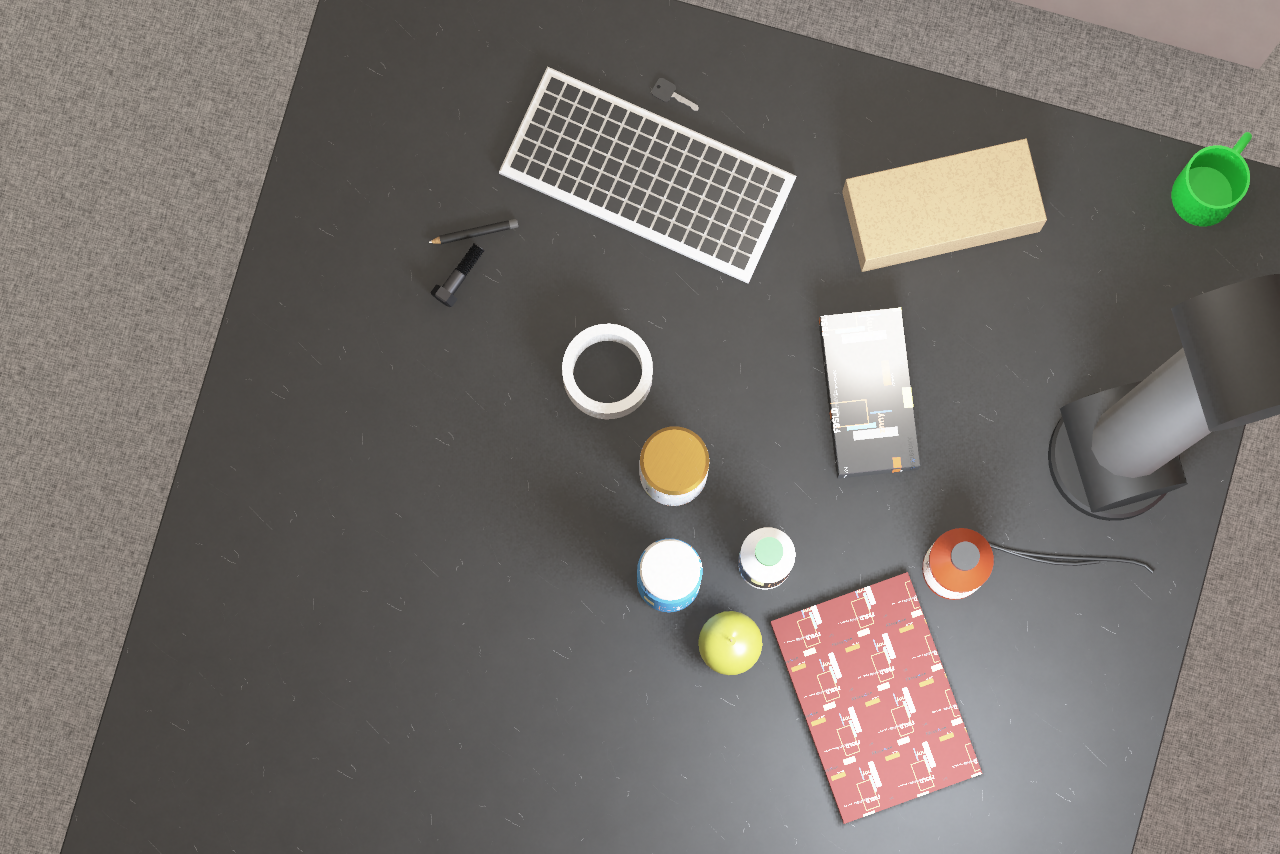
- I'm checking: the bottle near (766, 558) further than 5 feet from the camera? (yes/no)
- yes
- What distance is the key near (669, 92) from the camera at in feet?
- ~13.1 feet
- Estimate depth: the box near (944, 205). Use feet.
- ~12.9 feet
